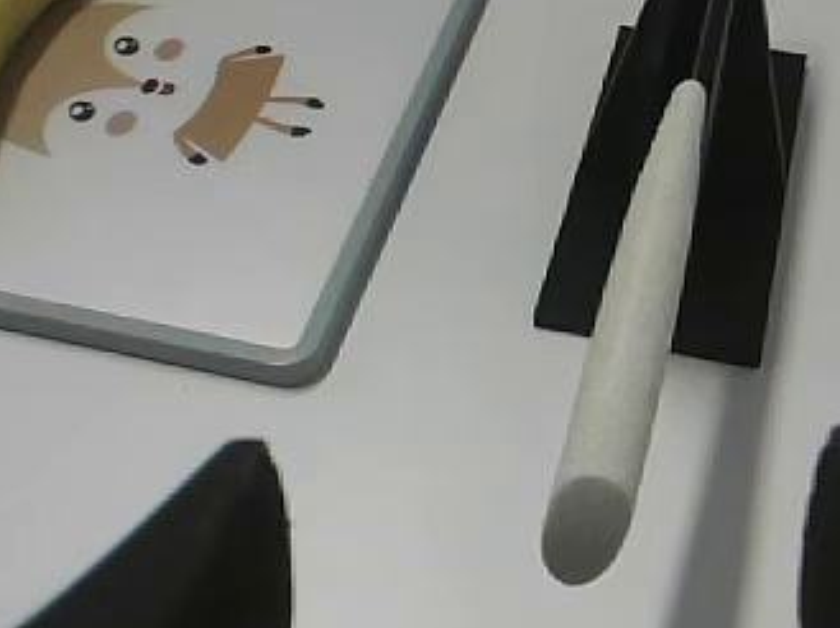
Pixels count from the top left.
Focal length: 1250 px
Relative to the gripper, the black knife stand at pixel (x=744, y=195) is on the right.
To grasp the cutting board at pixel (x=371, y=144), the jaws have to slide left.
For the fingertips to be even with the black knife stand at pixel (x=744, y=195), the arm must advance thirty-two centimetres.
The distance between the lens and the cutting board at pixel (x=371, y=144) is forty-six centimetres.
